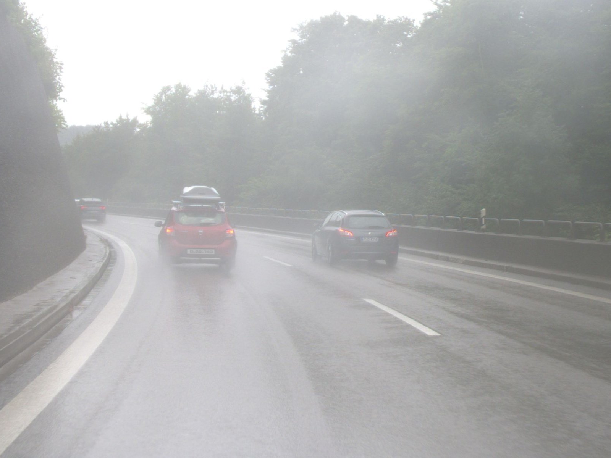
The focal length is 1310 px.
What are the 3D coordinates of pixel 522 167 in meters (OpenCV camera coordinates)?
(8.69, -2.46, 52.60)

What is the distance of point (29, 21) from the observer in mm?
35587

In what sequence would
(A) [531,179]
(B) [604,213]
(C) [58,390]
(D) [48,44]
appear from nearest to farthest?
(C) [58,390] → (D) [48,44] → (B) [604,213] → (A) [531,179]

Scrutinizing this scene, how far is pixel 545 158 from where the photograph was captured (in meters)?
50.7

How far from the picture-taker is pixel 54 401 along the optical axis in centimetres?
1030

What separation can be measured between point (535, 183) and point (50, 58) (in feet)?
64.0

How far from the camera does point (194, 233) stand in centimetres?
2859

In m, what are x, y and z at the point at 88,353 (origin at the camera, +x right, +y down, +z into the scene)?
(-2.23, 1.27, 13.44)

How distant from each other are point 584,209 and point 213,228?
21.4 metres

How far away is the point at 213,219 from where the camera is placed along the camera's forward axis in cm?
2869

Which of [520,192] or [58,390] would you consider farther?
[520,192]

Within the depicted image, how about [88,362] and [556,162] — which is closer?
[88,362]

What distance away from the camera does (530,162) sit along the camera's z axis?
5016cm

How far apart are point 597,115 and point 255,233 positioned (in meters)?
30.5

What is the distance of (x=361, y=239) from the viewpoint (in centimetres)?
3271

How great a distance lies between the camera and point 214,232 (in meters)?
28.7

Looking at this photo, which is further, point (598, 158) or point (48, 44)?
point (598, 158)

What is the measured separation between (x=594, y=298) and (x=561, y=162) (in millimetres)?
27678

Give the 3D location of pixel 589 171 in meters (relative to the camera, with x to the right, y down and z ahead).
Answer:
(11.58, -2.35, 53.60)

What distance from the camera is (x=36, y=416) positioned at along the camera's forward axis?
31.0 feet

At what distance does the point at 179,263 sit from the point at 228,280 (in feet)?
3.78

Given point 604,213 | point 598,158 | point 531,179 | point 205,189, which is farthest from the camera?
point 598,158

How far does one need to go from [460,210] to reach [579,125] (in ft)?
26.4
